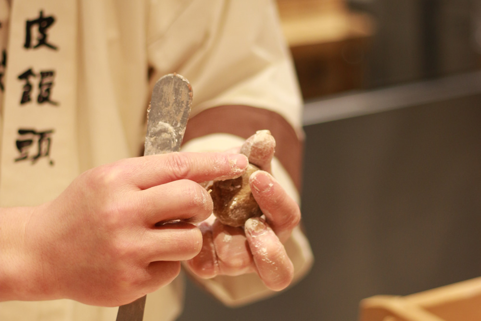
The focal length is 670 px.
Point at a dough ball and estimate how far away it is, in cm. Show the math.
Location: (234, 199)
Opposite edges: (230, 225), (249, 164)
Apparent size = √((249 − 230)² + (225 − 164)²) = 64 px
True size ≈ 4.0 cm
Distance from the camera = focal length × true size ÷ apparent size = 670 × 4.0 ÷ 64 = 41.9 cm
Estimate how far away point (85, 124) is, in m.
0.523
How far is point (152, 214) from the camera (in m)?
0.365
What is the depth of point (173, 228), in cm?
37.4
